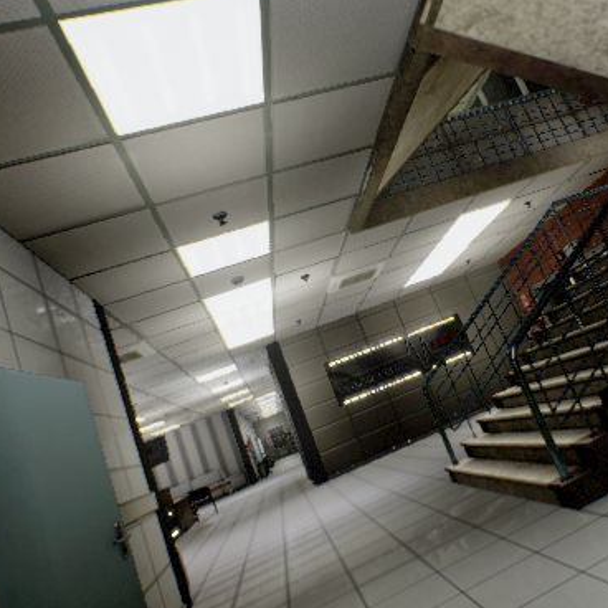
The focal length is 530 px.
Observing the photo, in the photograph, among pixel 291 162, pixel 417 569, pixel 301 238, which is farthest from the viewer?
pixel 301 238

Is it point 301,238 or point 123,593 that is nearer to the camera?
point 123,593

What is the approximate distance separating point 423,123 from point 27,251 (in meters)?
4.18

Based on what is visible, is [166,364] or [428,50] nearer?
[428,50]

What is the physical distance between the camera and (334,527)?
20.7 feet

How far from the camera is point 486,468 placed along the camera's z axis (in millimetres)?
4966

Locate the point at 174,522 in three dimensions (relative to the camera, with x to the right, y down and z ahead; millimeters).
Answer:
(-2925, 5143, 13165)

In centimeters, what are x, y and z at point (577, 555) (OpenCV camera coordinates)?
(148, 136, 270)

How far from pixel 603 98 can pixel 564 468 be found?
261 centimetres

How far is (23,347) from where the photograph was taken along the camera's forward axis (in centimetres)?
378

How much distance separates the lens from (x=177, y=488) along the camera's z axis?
74.7ft

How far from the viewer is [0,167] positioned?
349cm

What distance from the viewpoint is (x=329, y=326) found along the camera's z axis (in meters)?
12.5

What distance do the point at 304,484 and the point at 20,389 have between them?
35.4ft

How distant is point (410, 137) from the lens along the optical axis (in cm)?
589

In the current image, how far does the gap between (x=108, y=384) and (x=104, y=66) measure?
3.36m

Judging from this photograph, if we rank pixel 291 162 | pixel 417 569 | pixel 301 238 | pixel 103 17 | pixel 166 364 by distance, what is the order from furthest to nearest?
pixel 166 364 > pixel 301 238 > pixel 291 162 > pixel 417 569 > pixel 103 17

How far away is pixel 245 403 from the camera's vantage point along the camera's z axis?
24264 millimetres

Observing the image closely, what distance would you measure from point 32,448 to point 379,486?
19.3ft

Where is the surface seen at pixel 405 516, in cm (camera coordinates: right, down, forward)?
(106, 215, 532)

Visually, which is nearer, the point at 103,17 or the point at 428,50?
the point at 103,17

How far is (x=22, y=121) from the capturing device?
3.14 metres

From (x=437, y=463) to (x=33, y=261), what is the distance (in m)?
5.84
